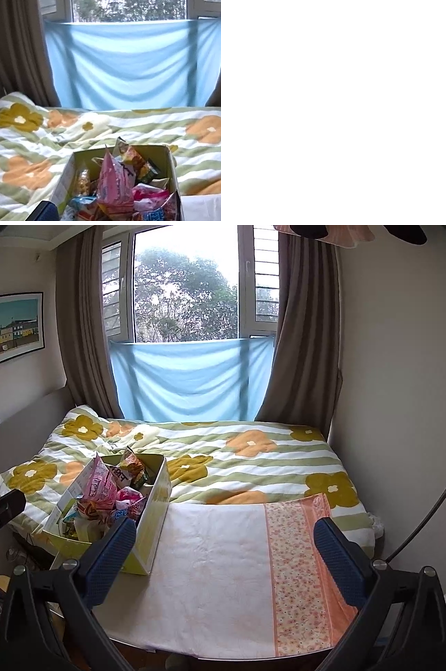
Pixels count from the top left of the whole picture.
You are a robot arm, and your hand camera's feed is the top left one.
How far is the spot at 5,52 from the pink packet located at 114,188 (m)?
approx. 1.50 metres
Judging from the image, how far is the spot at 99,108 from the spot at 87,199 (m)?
approx. 1.39 metres
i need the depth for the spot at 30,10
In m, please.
approx. 1.38 metres
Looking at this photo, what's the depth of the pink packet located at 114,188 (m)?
approx. 0.35 metres
